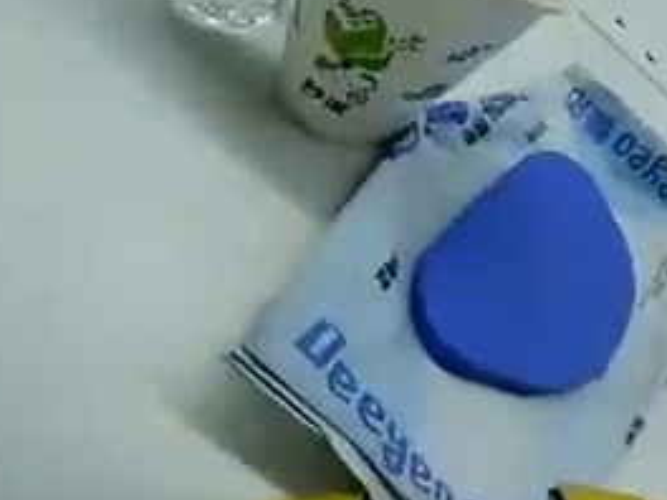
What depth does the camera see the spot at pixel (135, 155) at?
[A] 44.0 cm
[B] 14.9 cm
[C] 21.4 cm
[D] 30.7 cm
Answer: B
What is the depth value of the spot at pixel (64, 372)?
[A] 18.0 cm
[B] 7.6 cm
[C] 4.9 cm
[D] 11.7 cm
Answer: D
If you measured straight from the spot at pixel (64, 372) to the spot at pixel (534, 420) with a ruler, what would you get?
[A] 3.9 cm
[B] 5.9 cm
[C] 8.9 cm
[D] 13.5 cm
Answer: D
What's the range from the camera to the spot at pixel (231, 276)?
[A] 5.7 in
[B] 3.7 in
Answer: A
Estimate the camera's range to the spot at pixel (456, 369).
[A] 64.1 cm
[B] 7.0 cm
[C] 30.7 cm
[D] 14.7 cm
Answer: D
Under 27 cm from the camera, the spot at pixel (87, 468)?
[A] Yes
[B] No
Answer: A
